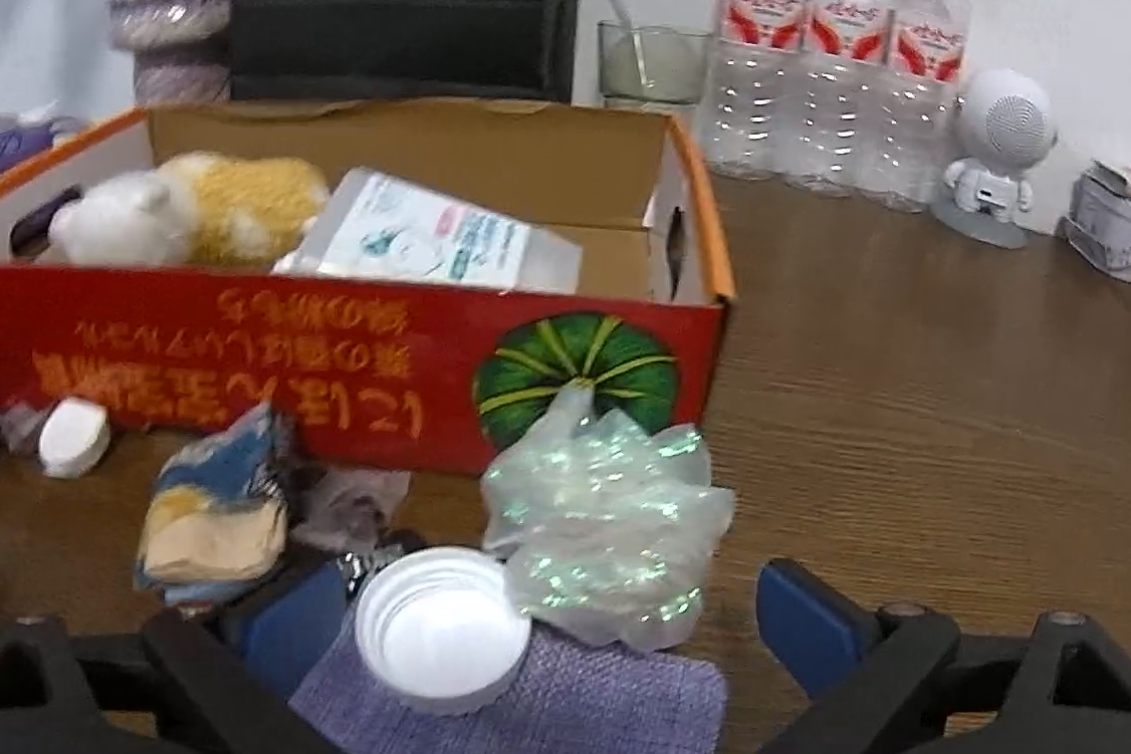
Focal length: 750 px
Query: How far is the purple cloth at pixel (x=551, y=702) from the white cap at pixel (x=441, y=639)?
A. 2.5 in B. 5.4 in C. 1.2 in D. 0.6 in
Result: C.
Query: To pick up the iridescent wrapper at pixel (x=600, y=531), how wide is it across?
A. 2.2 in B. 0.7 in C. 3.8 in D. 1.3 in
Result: A.
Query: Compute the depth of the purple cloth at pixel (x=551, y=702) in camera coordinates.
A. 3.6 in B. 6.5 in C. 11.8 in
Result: B.
